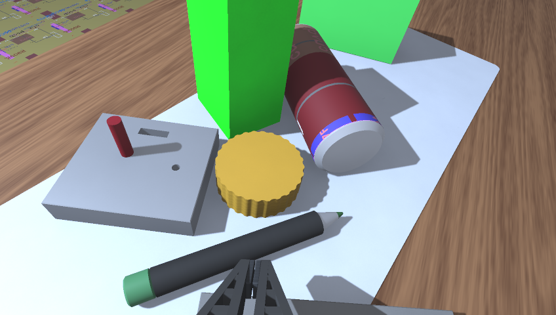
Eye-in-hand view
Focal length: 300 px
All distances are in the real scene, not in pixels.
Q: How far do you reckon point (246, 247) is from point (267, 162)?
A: 0.060 m
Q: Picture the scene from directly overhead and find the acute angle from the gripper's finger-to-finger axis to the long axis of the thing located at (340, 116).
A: 73°
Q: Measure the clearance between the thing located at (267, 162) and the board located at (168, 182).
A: 0.004 m
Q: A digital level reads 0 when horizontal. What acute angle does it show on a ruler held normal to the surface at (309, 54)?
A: 73°
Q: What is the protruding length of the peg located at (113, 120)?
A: 0.030 m
